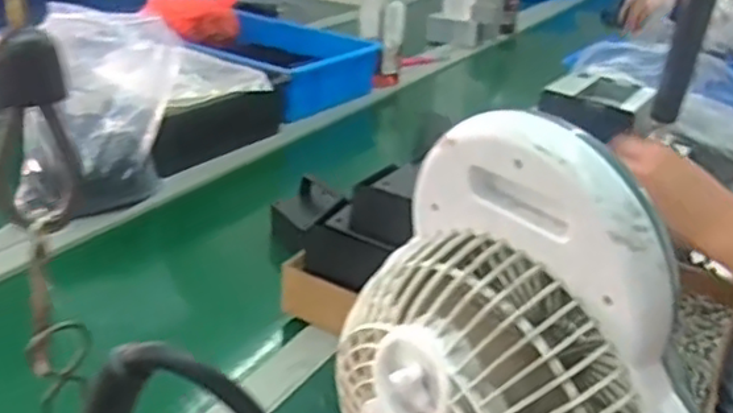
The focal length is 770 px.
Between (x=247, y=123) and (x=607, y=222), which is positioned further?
(x=247, y=123)

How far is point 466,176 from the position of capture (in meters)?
0.448

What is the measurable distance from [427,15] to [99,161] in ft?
3.717

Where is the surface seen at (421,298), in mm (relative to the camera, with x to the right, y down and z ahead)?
(31, 53, 439)

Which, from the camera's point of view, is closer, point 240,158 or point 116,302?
point 116,302

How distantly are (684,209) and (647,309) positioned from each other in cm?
34.3

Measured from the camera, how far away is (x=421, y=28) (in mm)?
1844

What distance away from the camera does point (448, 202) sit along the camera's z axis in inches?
18.49

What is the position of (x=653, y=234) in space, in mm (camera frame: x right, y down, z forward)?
(142, 14, 377)

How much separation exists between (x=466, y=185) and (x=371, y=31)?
1077mm

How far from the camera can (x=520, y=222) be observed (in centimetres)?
42.7

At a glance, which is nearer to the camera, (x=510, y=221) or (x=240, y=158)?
(x=510, y=221)

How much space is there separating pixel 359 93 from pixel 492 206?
3.218 feet

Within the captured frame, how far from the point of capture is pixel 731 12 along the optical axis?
1.456m

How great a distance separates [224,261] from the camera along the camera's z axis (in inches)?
49.19

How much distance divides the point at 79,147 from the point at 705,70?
90.1 centimetres

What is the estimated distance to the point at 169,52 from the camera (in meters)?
0.940

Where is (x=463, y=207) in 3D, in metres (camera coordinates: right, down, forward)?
(0.058, 0.001, 0.459)

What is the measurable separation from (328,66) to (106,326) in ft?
1.897

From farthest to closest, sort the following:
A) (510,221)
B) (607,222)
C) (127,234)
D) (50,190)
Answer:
(127,234)
(50,190)
(510,221)
(607,222)

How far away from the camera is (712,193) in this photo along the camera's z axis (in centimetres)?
66.8

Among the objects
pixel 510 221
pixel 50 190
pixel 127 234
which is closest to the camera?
pixel 510 221

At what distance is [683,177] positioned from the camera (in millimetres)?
679
